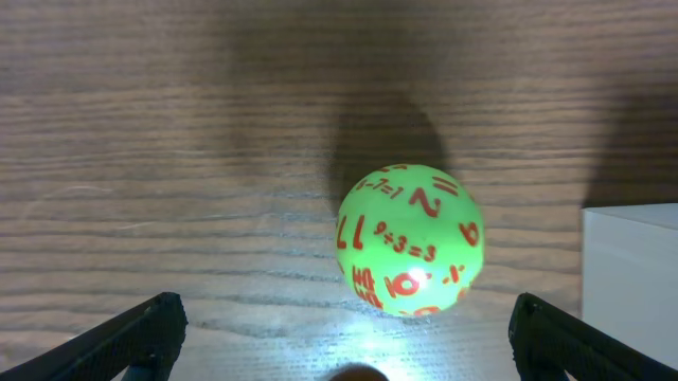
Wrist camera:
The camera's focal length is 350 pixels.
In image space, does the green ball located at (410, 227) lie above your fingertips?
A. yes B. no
A
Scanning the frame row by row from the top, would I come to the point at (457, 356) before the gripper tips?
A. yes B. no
B
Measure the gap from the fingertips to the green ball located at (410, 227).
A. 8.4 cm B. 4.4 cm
B
